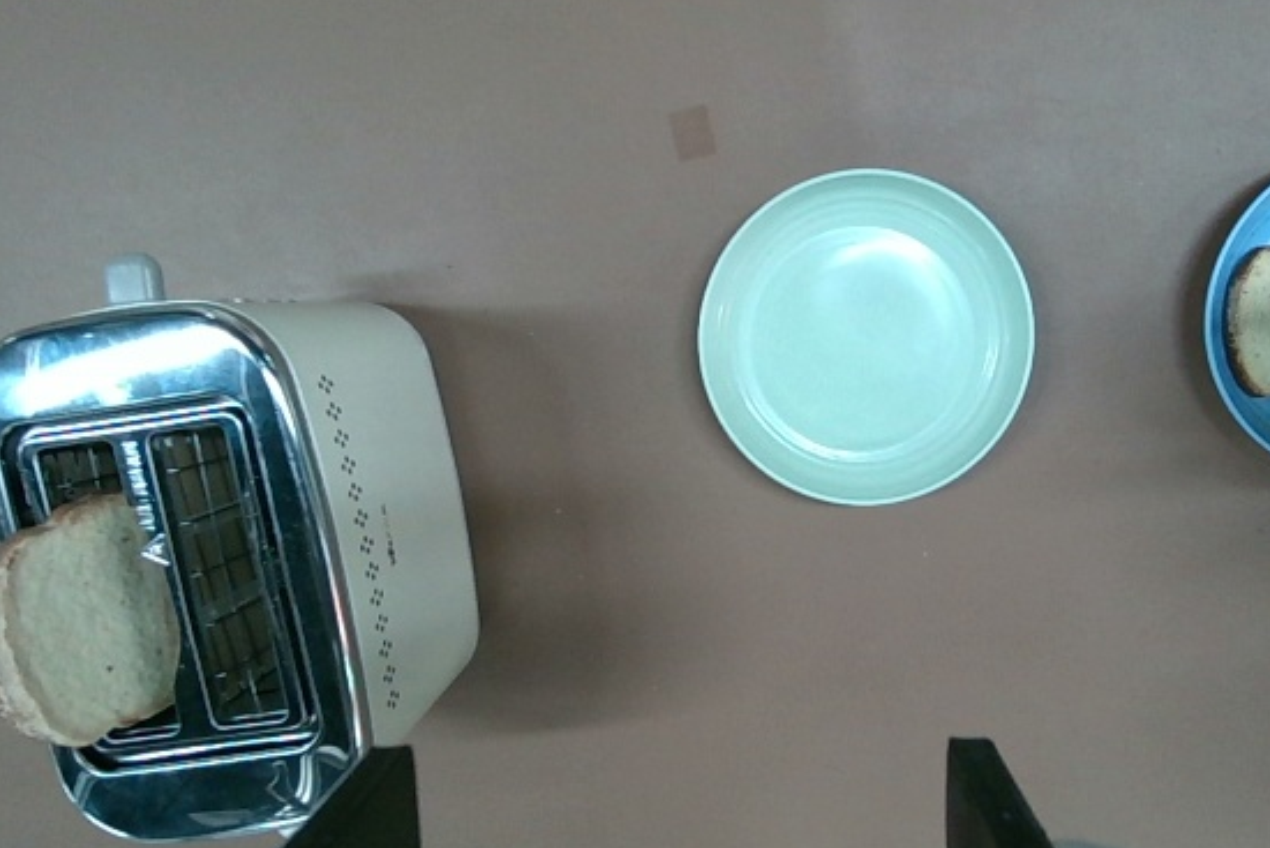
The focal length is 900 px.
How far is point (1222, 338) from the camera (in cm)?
53.6
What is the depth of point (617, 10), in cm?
53.4
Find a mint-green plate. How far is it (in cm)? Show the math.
Location: (867, 315)
Endpoints: (792, 485), (942, 186)
Apparent size = √((942 - 792)² + (485 - 186)²) = 335 px
Actual size ≈ 19.8 cm
Depth = focal length × actual size / apparent size = 900 × 19.8 / 335 = 53.2 cm
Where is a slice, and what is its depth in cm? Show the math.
Location: (86, 620)
Endpoints: (88, 497), (88, 742)
Apparent size = 742 - 497 = 245 px
Actual size ≈ 10.6 cm
Depth = focal length × actual size / apparent size = 900 × 10.6 / 245 = 38.9 cm
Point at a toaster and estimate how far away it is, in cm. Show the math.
Location: (271, 435)
Endpoints: (192, 302), (284, 827)
Apparent size = √((284 - 192)² + (827 - 302)²) = 533 px
Actual size ≈ 24.6 cm
Depth = focal length × actual size / apparent size = 900 × 24.6 / 533 = 41.5 cm
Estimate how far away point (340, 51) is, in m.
0.543
